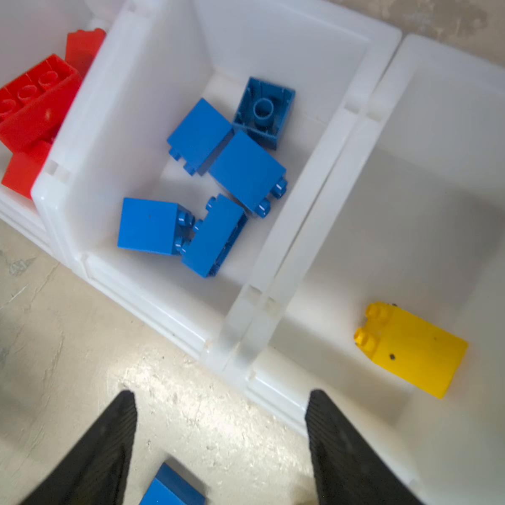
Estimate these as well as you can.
In a selfie-style mirrored version of this photo, is the small blue lego @ (155, 223) on the left side?
=> no
Reading across the image the way English is read, which one comes later, the yellow lego @ (404, 344) or the blue brick @ (250, 174)?
=> the yellow lego
Which side of the red lego @ (25, 109), left or right, should a spoon go if it must sit between the red lego @ (25, 109) and the yellow lego @ (404, 344) in the picture?
=> right
If the small blue lego @ (155, 223) were packed so it is in the same image column as the blue brick @ (250, 174), would that mean pushing it right?
=> yes
Suppose the picture is rotated 360 degrees. Which side of the gripper would the red lego @ (25, 109) then be on, right or left?
=> left
